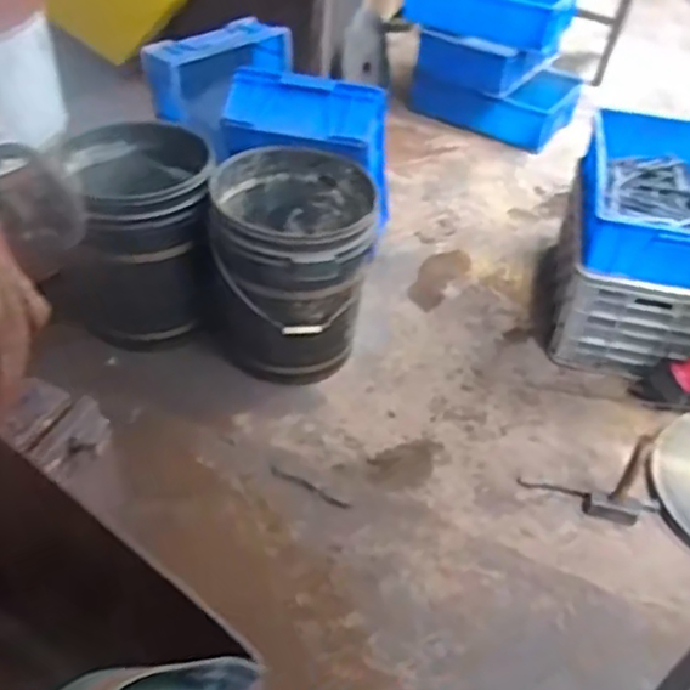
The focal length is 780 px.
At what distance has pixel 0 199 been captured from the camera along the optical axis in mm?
781

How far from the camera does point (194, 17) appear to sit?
2536 millimetres

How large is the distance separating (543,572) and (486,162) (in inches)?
67.36

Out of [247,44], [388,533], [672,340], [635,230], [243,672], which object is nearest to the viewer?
[243,672]

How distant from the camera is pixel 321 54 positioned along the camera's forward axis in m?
2.645

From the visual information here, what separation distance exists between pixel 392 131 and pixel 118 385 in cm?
150.7

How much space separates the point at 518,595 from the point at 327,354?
0.676 metres

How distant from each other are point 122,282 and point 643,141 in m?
1.447

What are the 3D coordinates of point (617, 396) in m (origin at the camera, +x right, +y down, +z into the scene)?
(0.675, 0.128, 1.932)

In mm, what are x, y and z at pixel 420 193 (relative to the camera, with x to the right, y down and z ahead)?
(249, -495, 2570)

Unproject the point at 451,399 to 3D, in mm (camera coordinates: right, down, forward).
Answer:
(258, 132, 1893)

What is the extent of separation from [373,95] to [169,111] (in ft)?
1.770

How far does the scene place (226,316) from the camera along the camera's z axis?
69.06 inches

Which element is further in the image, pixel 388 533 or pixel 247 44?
pixel 247 44

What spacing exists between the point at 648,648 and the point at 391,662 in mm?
465

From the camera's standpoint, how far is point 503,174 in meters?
2.758

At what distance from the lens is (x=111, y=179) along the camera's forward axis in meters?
1.853

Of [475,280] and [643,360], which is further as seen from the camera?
[475,280]

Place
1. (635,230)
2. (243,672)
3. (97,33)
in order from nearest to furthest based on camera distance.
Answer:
(243,672) < (635,230) < (97,33)

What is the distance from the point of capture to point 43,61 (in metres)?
1.822

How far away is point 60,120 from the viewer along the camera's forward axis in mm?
1909

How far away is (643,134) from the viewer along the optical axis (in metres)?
2.114

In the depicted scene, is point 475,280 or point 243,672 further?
point 475,280
